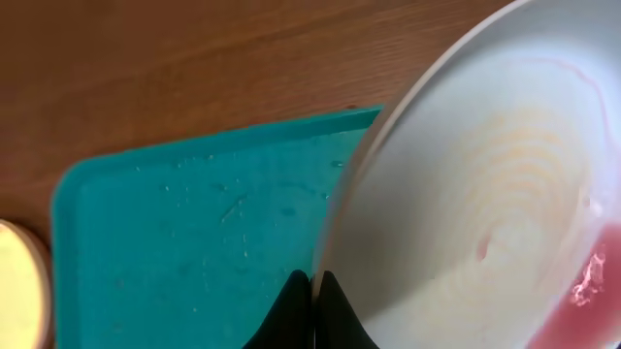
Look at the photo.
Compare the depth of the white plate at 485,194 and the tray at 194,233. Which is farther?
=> The tray
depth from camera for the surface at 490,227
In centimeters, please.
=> 11.3 centimetres
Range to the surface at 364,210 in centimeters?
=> 9.9 centimetres
